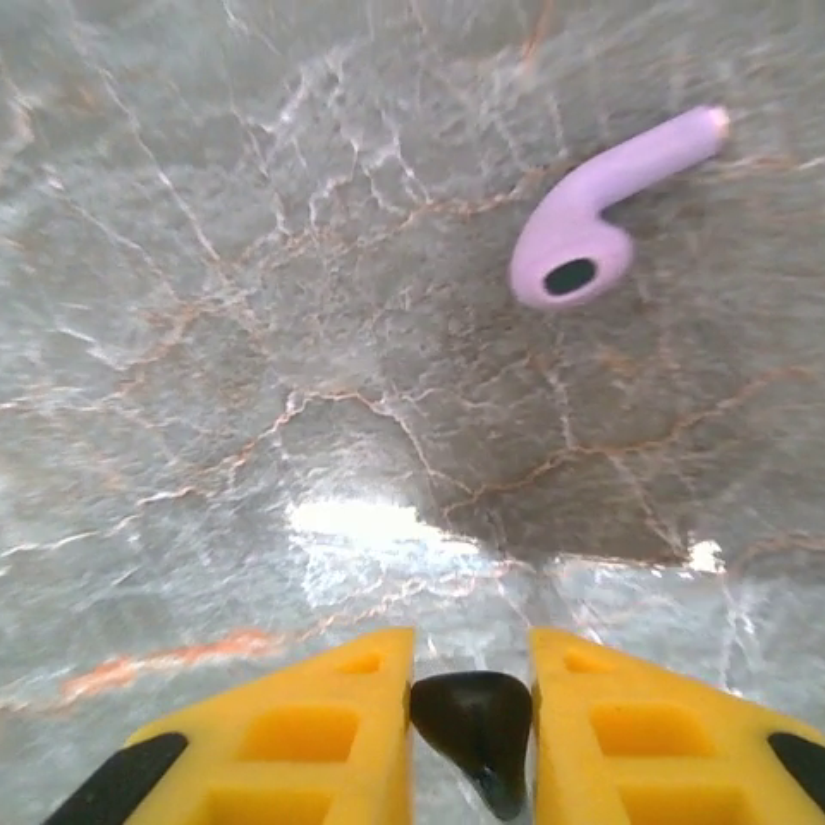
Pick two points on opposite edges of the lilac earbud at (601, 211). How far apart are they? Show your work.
Real size ≈ 3.0 cm
Endpoints: (531, 304), (673, 119)
Apparent size = sqrt((673 - 531)^2 + (304 - 119)^2) = 233 px
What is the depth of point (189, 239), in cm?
10.3
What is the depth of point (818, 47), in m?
0.081
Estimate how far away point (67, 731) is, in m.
0.143
